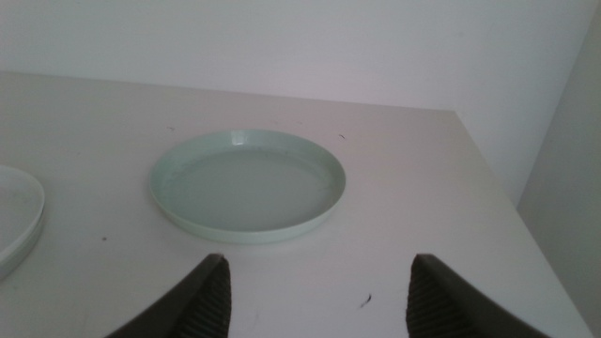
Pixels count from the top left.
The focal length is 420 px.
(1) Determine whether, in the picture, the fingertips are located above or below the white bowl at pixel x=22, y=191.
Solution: below
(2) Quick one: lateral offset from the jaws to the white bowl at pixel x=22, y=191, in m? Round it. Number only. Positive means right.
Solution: -0.26
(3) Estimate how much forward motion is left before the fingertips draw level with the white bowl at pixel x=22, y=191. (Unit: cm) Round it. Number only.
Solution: 25
